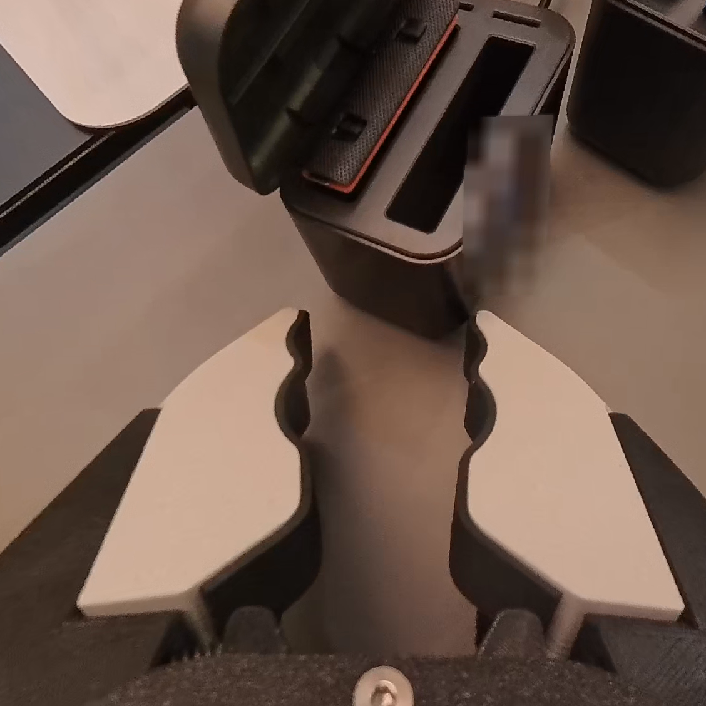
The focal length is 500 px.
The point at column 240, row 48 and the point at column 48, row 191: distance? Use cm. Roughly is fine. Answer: 15 centimeters
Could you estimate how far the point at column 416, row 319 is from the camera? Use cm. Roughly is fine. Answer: 14 centimeters
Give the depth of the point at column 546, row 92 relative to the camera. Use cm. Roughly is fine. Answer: 11 centimeters
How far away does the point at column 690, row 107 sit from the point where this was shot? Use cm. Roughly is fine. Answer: 12 centimeters
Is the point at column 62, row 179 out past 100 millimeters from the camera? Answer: yes
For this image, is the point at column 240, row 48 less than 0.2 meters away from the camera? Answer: yes
